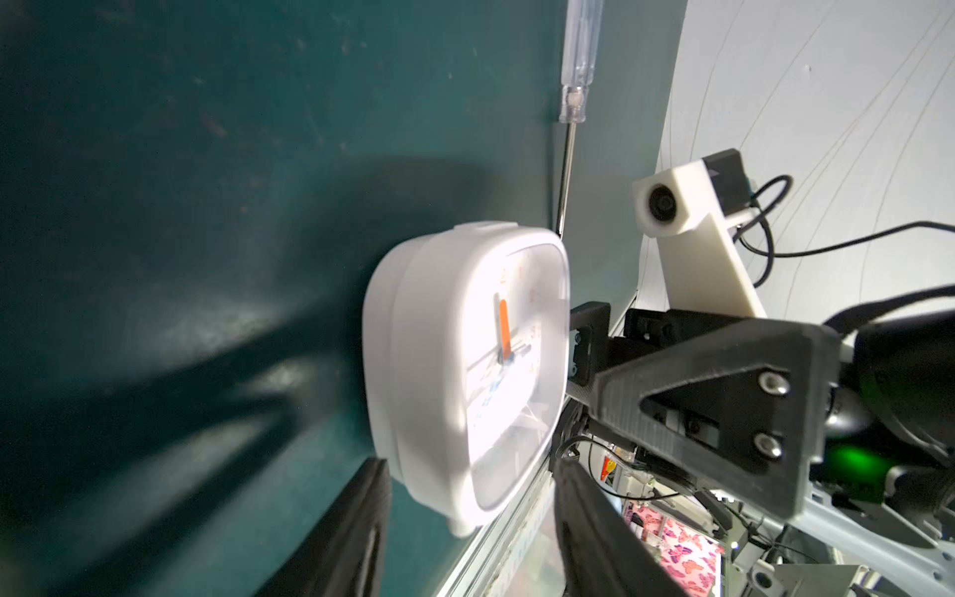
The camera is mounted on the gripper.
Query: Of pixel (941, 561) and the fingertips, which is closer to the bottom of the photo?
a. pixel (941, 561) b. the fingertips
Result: a. pixel (941, 561)
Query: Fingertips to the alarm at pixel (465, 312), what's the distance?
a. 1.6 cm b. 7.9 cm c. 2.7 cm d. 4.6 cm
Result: d. 4.6 cm
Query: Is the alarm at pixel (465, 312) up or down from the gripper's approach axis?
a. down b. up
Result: b. up
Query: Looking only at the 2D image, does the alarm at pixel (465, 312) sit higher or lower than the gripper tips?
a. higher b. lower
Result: a. higher
